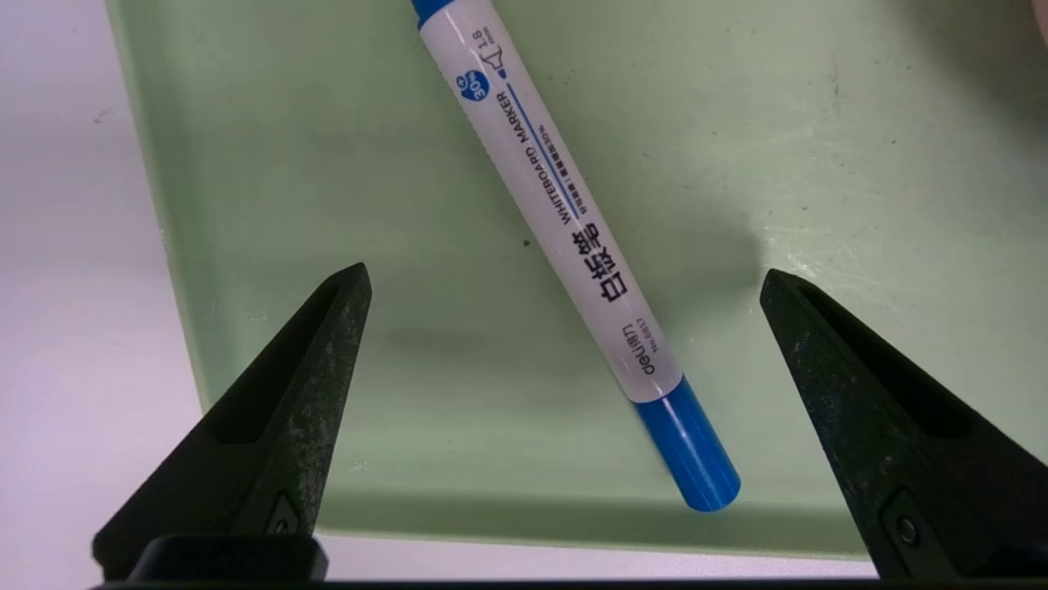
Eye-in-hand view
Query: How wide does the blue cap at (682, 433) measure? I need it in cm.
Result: 1.5 centimeters
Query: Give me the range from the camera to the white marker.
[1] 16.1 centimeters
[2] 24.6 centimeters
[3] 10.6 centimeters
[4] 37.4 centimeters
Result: 3
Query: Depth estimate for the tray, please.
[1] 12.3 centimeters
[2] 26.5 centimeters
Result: 1
